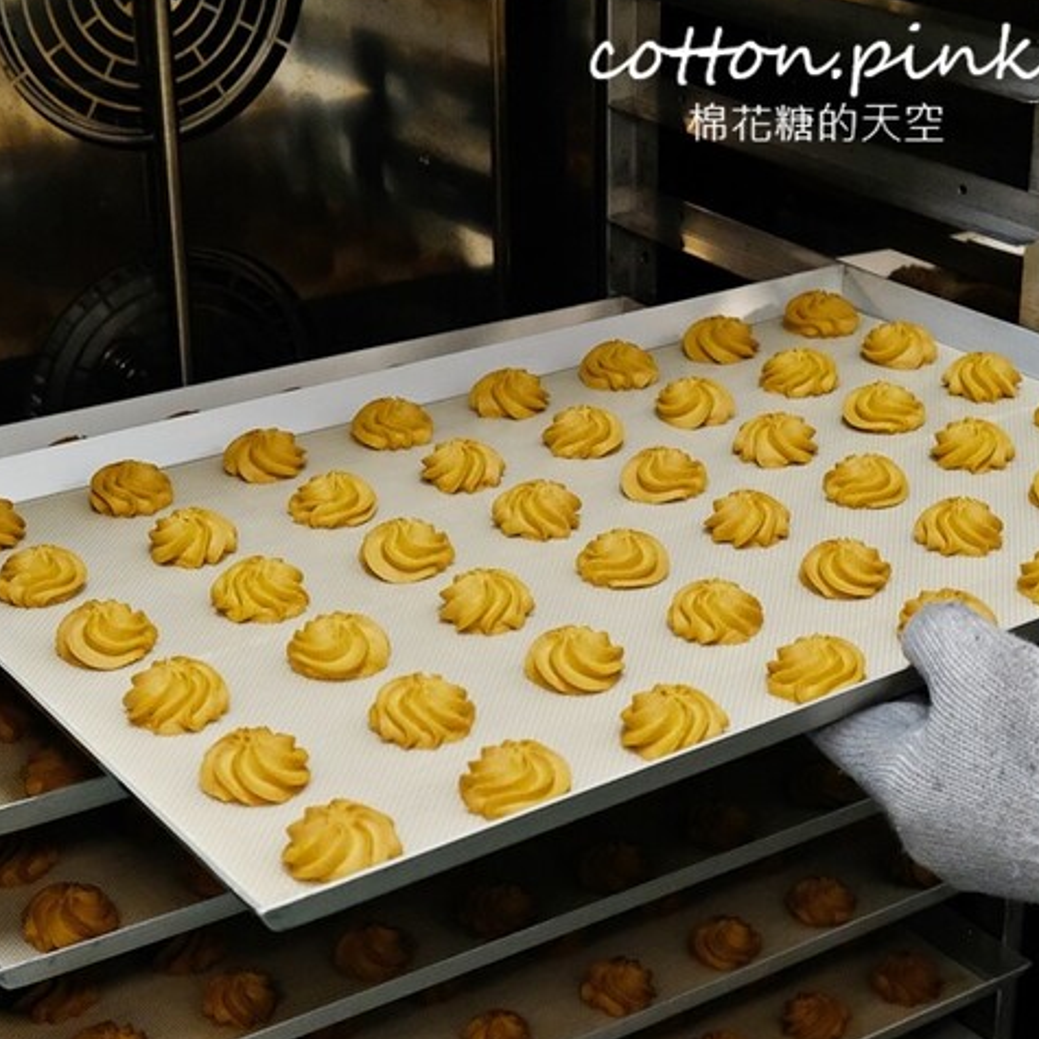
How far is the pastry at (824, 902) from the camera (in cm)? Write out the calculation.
Opposite edges: (784, 901), (857, 901)
Real size ≈ 4.2 cm
Size in pixels = 857 − 784 = 73 px
Focal length ≈ 1860 px
Depth = focal length × real size ÷ size in pixels = 1860 × 4.2 ÷ 73 = 107.0 cm
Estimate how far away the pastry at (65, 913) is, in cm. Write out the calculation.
Opposite edges: (22, 936), (116, 904)
Real size ≈ 4.2 cm
Size in pixels = √((116 − 22)² + (936 − 904)²) = 99 px
Depth = focal length × real size ÷ size in pixels = 1860 × 4.2 ÷ 99 = 78.9 cm
